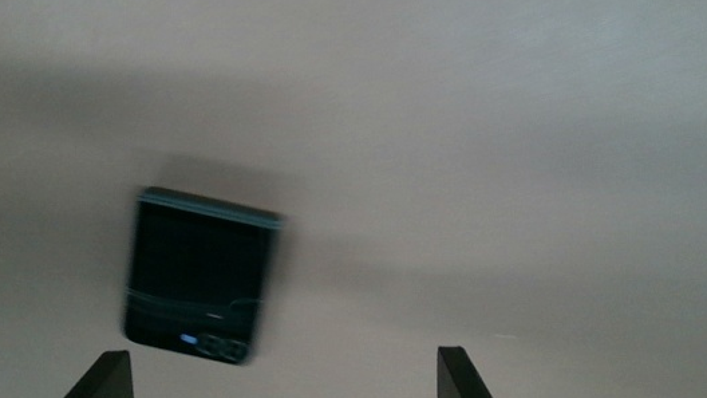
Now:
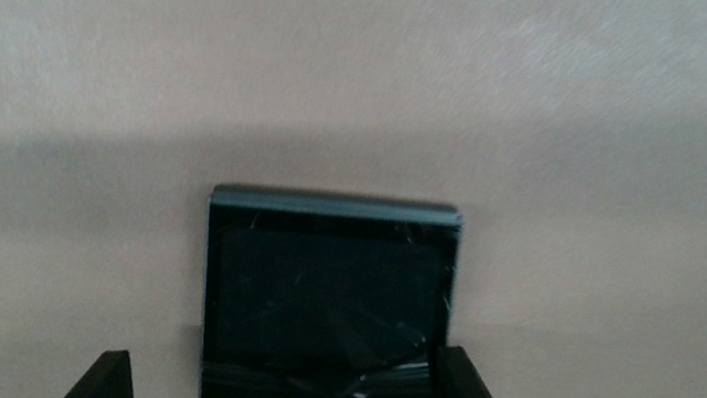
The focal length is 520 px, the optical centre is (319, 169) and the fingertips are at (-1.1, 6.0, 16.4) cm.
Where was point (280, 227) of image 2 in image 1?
[180, 218]
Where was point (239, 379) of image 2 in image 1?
[148, 302]
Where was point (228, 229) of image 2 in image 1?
[150, 217]
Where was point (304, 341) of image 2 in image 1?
[186, 280]
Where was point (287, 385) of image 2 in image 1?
[174, 307]
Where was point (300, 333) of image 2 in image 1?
[184, 276]
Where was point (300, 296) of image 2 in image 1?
[187, 257]
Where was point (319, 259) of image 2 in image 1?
[200, 238]
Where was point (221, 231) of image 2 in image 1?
[146, 218]
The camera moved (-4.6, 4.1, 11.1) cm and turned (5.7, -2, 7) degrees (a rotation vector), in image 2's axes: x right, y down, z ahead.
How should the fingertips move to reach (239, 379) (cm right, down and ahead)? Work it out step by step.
Match in image 1: (148, 302)
Lens distortion: small
With the camera's turn undone = (148, 302) rotated by (-5.7, 2, -7) degrees = (184, 376)
Parallax in x = 184 - 239 = -55 px
Pixels from centre = 184 - 319 = -135 px
Depth = (focal length · move right - pixels from centre · move ahead) / parallax = (520 · (-4.6) - (-135) · 11.1) / (-55) = (-2392 - (-1498.5)) / (-55) = -893.5 / (-55) = 16.2 cm
Right of the camera = (x - centre x) · depth / focal length = (239 - 319) · 16.2 / 520 = -2.5 cm
Down from the camera = (y - centre y) · depth / focal length = (379 - 169) · 16.2 / 520 = 6.5 cm
From the fingertips = (right, down, depth) - fingertips = (-2.5, 6.5, 16.2) - (-1.1, 6.0, 16.4) = (-1.4, 0.5, -0.2) cm
Is that point where the fingertips would close? yes
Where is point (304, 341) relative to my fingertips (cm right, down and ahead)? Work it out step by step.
Match in image 1: (186, 280)
Lens distortion: small
With the camera's turn undone = (186, 280) rotated by (-5.7, 2, -7) degrees = (220, 349)
Parallax in x = 220 - 304 = -84 px
Pixels from centre = 220 - 319 = -99 px
Depth = (focal length · move right - pixels from centre · move ahead) / parallax = (520 · (-4.6) - (-99) · 11.1) / (-84) = (-2392 - (-1098.9)) / (-84) = -1293.1 / (-84) = 15.4 cm
Right of the camera = (x - centre x) · depth / focal length = (304 - 319) · 15.4 / 520 = -0.4 cm
Down from the camera = (y - centre y) · depth / focal length = (341 - 169) · 15.4 / 520 = 5.1 cm
From the fingertips = (right, down, depth) - fingertips = (-0.4, 5.1, 15.4) - (-1.1, 6.0, 16.4) = (0.7, -0.9, -1.0) cm
Is that point where the fingertips would close? yes
